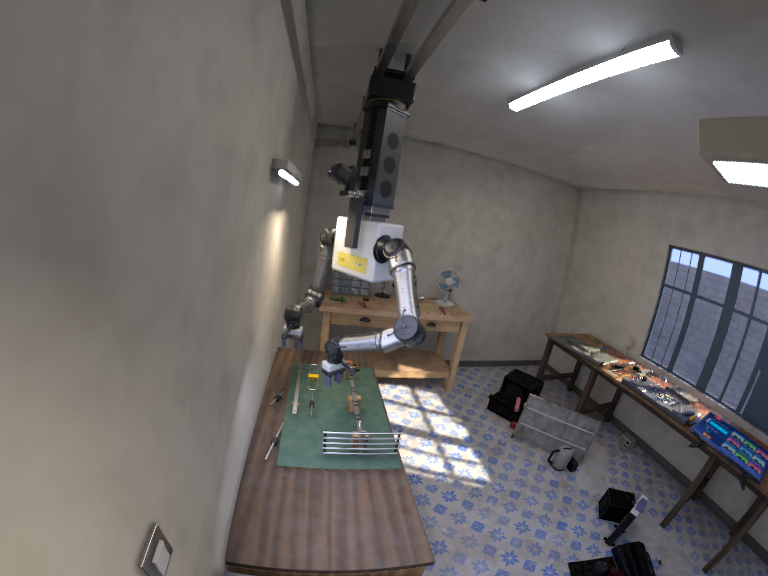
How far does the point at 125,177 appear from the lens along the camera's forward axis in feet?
0.828

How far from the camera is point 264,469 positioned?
0.920 metres

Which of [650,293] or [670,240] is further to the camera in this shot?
[650,293]

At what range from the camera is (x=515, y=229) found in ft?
11.490

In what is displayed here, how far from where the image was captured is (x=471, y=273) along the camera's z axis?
3.544 metres

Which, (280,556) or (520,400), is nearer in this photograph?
(280,556)

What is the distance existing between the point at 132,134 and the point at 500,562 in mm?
2250

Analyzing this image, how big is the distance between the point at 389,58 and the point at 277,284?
1287 millimetres

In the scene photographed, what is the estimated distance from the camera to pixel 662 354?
16.425 feet

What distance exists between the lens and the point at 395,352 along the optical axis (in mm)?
3464

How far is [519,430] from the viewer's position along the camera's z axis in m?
2.460

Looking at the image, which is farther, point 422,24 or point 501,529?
point 501,529

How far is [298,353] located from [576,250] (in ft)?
12.140

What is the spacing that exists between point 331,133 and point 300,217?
101.0 centimetres

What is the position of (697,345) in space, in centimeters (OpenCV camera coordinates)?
(850.7, 156.0, 529.1)

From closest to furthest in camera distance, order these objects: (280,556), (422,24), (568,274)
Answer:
(280,556)
(422,24)
(568,274)

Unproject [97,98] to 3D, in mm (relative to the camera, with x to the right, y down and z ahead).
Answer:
(-270, -179, 164)

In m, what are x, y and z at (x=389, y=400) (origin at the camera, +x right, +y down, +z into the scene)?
(0.054, 1.102, 2.921)

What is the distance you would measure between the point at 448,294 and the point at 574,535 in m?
2.778

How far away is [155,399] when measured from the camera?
1.182ft

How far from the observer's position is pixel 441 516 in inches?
63.18

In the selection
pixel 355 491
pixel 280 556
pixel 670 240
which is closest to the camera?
pixel 280 556

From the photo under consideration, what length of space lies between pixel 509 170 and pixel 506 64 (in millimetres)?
2318
